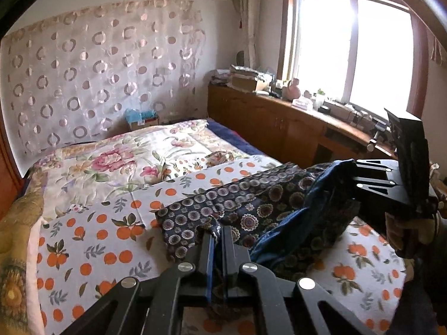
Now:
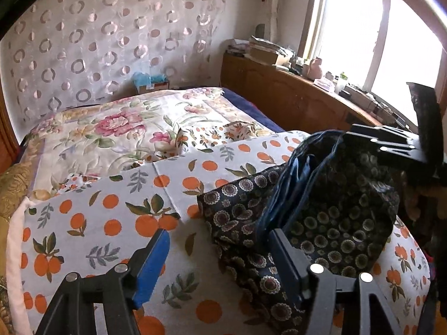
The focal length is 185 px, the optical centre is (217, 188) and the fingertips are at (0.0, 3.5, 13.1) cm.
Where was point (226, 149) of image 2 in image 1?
[185, 179]
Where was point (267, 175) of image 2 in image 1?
[205, 193]
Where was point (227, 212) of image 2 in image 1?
[172, 220]
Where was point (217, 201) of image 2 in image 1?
[166, 214]
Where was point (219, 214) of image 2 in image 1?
[166, 222]
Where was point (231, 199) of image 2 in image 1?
[175, 212]
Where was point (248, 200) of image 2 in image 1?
[188, 211]
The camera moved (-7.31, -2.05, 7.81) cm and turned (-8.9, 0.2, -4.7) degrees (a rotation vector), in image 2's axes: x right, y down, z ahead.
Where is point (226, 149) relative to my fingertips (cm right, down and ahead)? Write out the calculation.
Same point in image 1: (185, 179)
Lens distortion: small
With the camera's turn undone = (185, 179) rotated by (8.9, -0.2, 4.7) degrees = (186, 147)
Shift in x = 186 - 226 = -40 px
Pixels from centre = 186 - 217 = -31 px
Depth = (focal length · move right - pixels from centre · move ahead) / shift = (185 · (-7.31) - (-31) · 7.81) / (-40) = (-1352.35 - (-242.11)) / (-40) = -1110.24 / (-40) = 27.8 cm
Right of the camera = (x - centre x) · depth / focal length = (226 - 217) · 27.8 / 185 = 1.4 cm
Down from the camera = (y - centre y) · depth / focal length = (149 - 188) · 27.8 / 185 = -5.9 cm
Offset = (right, down, depth) - fingertips = (1.4, -5.9, 27.8) - (0.0, 3.5, 13.1) = (1.4, -9.4, 14.7) cm
Between the fingers? no
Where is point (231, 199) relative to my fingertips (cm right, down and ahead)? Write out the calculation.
Same point in image 1: (175, 212)
Lens distortion: small
With the camera's turn undone = (175, 212) rotated by (8.9, -0.2, 4.7) degrees = (174, 180)
Shift in x = 174 - 231 = -57 px
Pixels from centre = 174 - 217 = -43 px
Depth = (focal length · move right - pixels from centre · move ahead) / shift = (185 · (-7.31) - (-43) · 7.81) / (-57) = (-1352.35 - (-335.83)) / (-57) = -1016.52 / (-57) = 17.8 cm
Right of the camera = (x - centre x) · depth / focal length = (231 - 217) · 17.8 / 185 = 1.3 cm
Down from the camera = (y - centre y) · depth / focal length = (199 - 188) · 17.8 / 185 = 1.1 cm
Offset = (right, down, depth) - fingertips = (1.3, 1.1, 17.8) - (0.0, 3.5, 13.1) = (1.3, -2.4, 4.7) cm
Between the fingers? no
